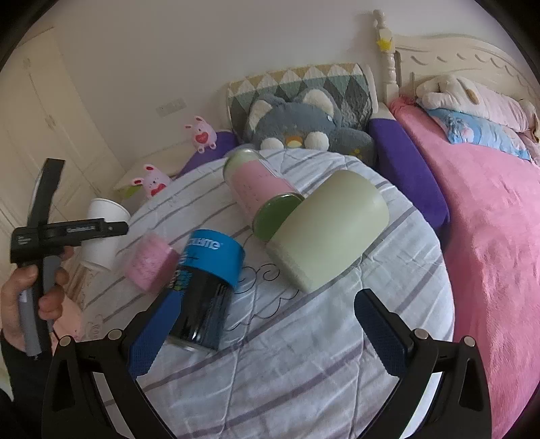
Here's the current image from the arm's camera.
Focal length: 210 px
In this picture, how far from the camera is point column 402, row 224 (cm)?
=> Its depth is about 20.6 cm.
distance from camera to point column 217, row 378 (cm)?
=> It's 15.6 cm away.
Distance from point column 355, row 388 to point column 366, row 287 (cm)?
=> I get 9.4 cm.
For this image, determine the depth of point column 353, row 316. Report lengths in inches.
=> 6.4 in or so.
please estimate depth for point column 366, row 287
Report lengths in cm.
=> It's roughly 17.6 cm from the lens.
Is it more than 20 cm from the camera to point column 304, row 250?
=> No
